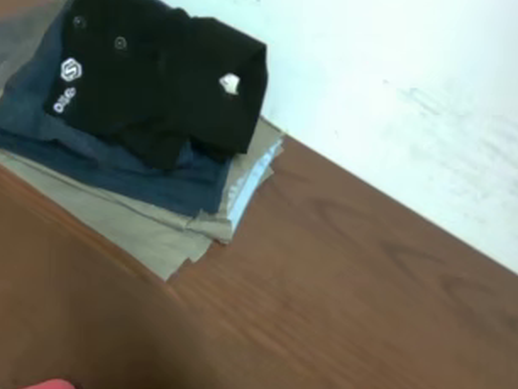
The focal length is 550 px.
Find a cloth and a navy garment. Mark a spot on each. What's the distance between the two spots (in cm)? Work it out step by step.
Cloth: pixel (136, 93), depth ≈ 56.8 cm
Navy garment: pixel (31, 132), depth ≈ 54.6 cm
Offset in the image plane ≈ 11.1 cm
Depth offset = 56.8 - 54.6 = 2.2 cm
Straight-line distance = √(offset in the image plane² + depth offset²) = √(11.1² + 2.2²) = 11.3 cm
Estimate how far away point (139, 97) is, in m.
0.567
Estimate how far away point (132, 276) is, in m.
0.560
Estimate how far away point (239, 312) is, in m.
0.584
